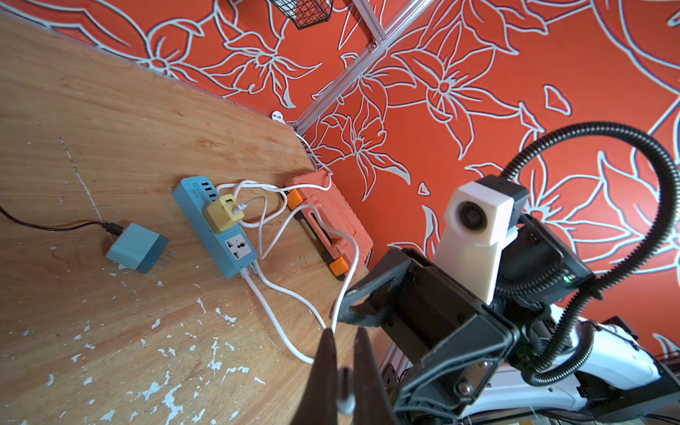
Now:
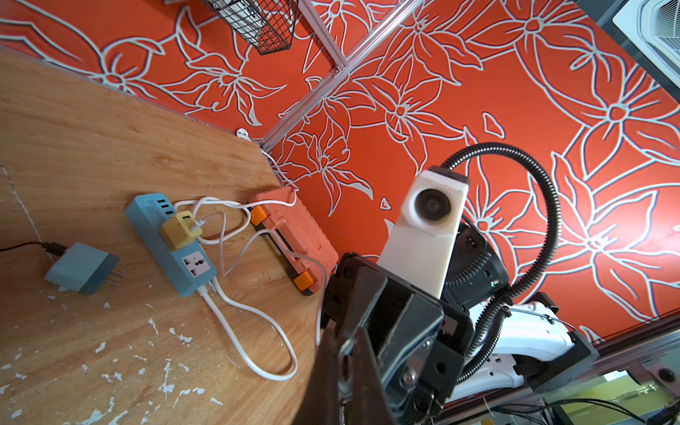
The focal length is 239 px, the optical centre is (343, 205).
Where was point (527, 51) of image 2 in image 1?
[608, 7]
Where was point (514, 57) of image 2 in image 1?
[590, 15]
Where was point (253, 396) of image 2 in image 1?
[293, 378]
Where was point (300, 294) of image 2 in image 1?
[335, 279]
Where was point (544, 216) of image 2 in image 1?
[617, 208]
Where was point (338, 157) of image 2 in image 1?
[373, 139]
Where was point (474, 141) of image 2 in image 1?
[531, 120]
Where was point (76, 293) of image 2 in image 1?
[133, 271]
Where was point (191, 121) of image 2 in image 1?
[229, 104]
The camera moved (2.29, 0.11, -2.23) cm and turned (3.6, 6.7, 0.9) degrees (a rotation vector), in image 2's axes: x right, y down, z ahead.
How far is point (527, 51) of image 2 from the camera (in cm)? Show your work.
In image 1: (608, 7)
Lens distortion: small, but non-square pixels can throw off triangulation
Estimated depth ≈ 65.0 cm
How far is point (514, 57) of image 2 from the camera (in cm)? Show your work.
In image 1: (590, 15)
Lens distortion: small, but non-square pixels can throw off triangulation
Estimated depth ≈ 66.1 cm
